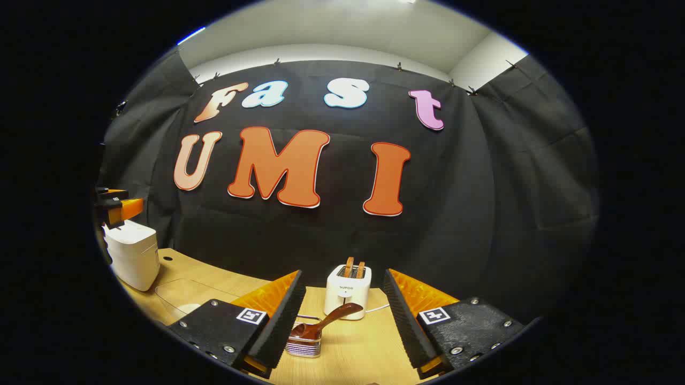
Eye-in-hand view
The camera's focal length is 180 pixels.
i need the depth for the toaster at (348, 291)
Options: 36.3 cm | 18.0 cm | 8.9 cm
36.3 cm
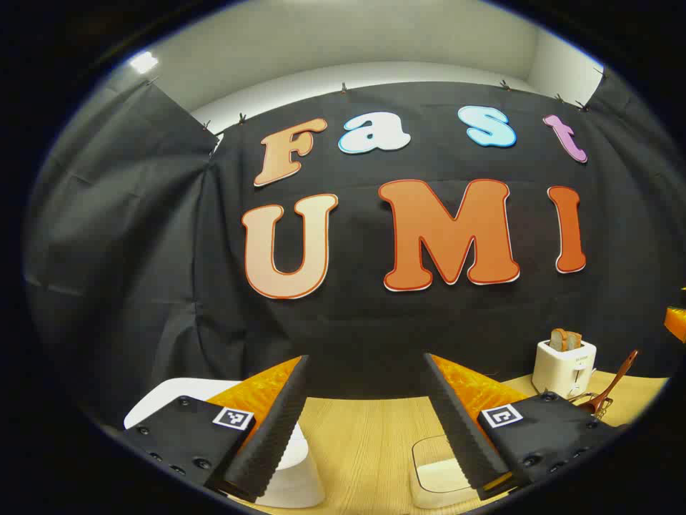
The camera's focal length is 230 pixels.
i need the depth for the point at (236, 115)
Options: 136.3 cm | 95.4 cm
95.4 cm
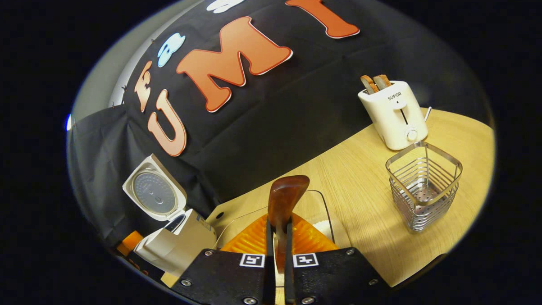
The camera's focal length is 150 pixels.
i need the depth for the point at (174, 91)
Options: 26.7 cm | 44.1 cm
44.1 cm
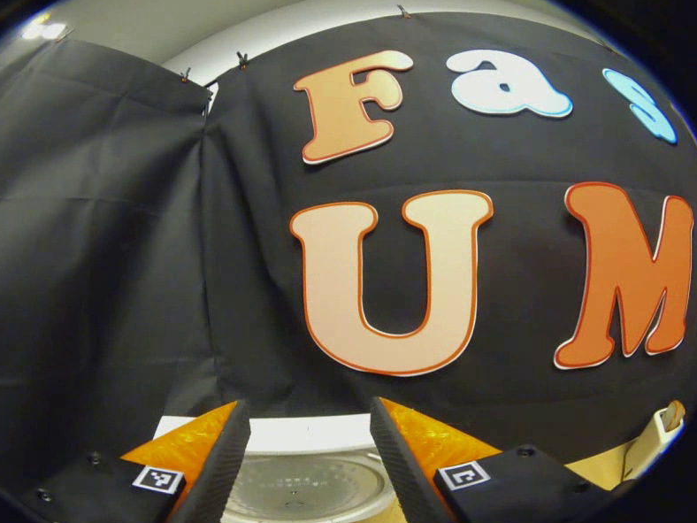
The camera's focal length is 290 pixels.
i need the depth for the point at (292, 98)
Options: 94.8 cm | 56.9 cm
56.9 cm
